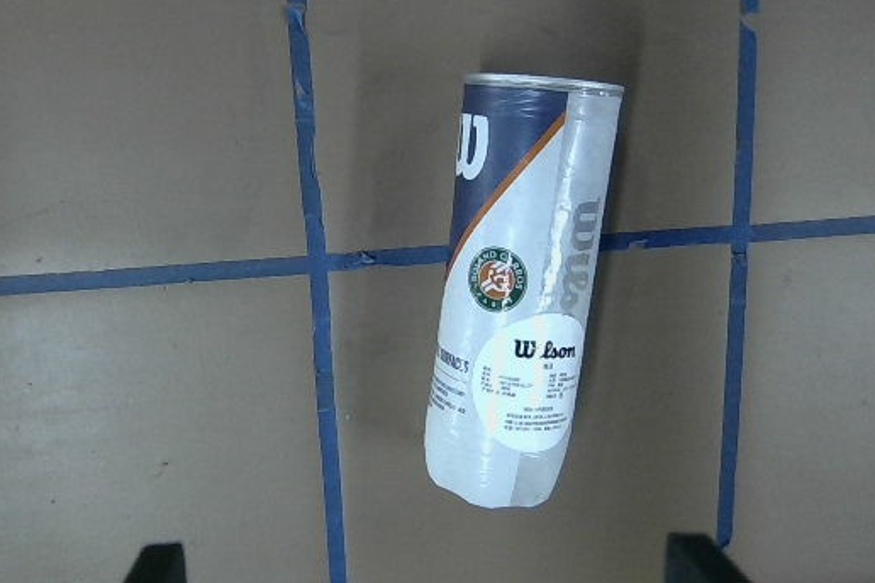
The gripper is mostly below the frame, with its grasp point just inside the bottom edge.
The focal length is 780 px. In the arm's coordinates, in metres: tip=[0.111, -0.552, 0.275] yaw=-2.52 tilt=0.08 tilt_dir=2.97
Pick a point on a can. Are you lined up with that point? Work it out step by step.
Can: pixel (536, 136)
Where the gripper would land: (355, 303)
Offset right in the picture ~ 0.081 m
Offset up in the picture ~ 0.089 m
Picture right, in the arm's axes = (cos(yaw), sin(yaw)) = (cos(-2.52), sin(-2.52)) = (-0.813, -0.582)
Picture up, in the arm's axes = (-sin(yaw), cos(yaw)) = (0.582, -0.813)
Move = offset right * picture right + offset up * picture up = 0.081 * (-0.813, -0.582) + 0.089 * (0.582, -0.813) = (-0.014, -0.119) m
New position = tip + move = (0.111, -0.552) + (-0.014, -0.119) = (0.097, -0.671) m
Distance to move = sqrt((-0.014)**2 + (-0.119)**2) = 0.120 m
Lined up (within 0.02 m)? 0.120 >= 0.02, so no
